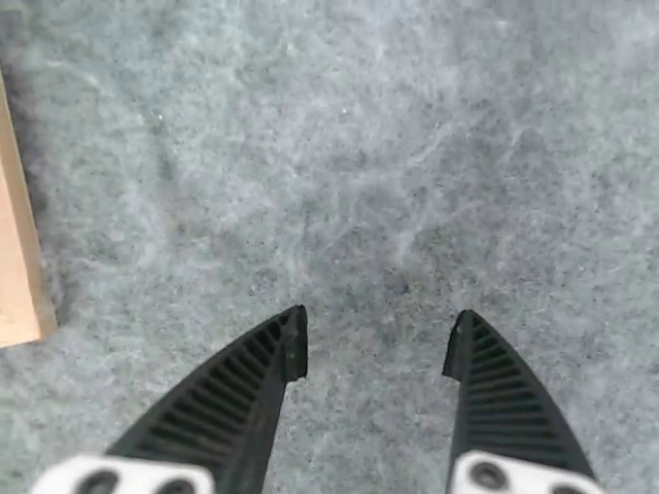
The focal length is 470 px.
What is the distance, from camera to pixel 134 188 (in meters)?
0.144

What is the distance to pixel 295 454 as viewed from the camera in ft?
0.486

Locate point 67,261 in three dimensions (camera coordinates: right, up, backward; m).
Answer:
(-0.078, -0.006, -0.143)

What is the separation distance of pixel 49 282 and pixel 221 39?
0.090 m

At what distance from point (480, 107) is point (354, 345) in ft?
0.278

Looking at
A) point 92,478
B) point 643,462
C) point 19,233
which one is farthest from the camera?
point 643,462

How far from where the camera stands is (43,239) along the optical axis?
14.3 cm

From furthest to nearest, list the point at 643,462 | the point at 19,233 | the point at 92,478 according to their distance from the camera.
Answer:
the point at 643,462, the point at 19,233, the point at 92,478

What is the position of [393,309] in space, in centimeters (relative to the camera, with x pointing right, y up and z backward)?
(2.2, -2.2, -14.9)

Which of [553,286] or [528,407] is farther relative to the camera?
[553,286]

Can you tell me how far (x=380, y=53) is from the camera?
145 mm

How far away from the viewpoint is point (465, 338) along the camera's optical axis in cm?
11.6

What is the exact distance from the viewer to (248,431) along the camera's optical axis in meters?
0.087

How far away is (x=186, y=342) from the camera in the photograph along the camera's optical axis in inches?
5.77

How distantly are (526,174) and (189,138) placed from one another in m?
0.107

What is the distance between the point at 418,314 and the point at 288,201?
5.5 cm

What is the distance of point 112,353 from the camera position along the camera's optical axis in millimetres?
145

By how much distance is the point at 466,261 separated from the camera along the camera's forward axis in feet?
0.493

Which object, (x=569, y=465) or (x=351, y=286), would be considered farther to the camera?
(x=351, y=286)

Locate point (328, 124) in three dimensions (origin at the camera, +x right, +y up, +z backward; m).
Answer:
(0.001, 0.037, -0.146)

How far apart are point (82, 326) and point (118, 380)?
0.020 metres

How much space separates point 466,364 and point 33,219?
130 millimetres

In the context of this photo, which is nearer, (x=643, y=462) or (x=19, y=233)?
(x=19, y=233)
